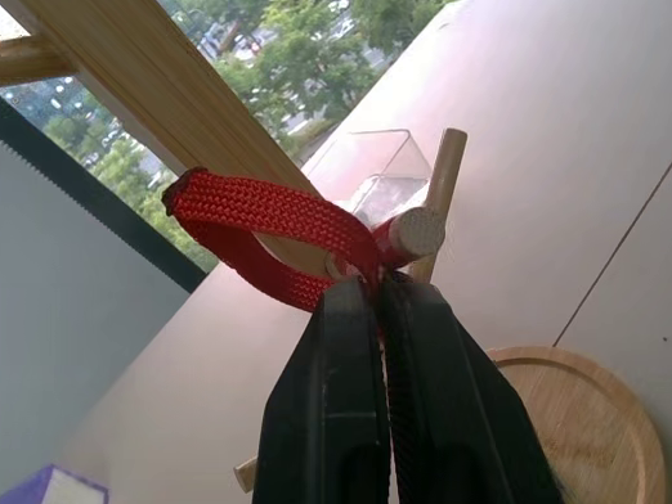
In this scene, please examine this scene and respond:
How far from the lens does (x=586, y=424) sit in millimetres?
234

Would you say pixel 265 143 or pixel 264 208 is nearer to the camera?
pixel 264 208

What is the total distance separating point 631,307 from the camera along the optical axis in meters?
0.272

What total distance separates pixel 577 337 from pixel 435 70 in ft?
1.546

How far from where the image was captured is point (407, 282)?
0.095 m

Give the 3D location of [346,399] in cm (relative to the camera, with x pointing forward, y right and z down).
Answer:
(6.3, 0.1, 1.8)

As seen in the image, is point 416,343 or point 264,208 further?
point 264,208

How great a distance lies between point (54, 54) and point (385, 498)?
12.3 centimetres

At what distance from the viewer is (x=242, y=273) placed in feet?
0.350

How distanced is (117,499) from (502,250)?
16.56 inches

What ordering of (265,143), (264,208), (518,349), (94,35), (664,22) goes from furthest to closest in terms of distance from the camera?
(664,22)
(518,349)
(265,143)
(94,35)
(264,208)

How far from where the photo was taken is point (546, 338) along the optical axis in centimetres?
28.8

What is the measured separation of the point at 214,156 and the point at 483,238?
27.5 cm

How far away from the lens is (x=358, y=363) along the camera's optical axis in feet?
0.223

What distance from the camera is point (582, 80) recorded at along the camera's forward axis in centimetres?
43.9

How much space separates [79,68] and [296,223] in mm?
75

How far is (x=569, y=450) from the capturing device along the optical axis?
0.231 metres

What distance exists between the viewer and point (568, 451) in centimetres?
23.1

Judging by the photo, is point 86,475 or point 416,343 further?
point 86,475

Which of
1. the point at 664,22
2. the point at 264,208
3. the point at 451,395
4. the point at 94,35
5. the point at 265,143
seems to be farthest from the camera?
the point at 664,22

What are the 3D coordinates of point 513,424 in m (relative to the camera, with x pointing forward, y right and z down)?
(0.064, 0.022, 0.022)

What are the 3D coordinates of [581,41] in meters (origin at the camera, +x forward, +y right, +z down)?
(0.483, 0.233, -0.200)

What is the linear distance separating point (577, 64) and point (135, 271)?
0.712 meters
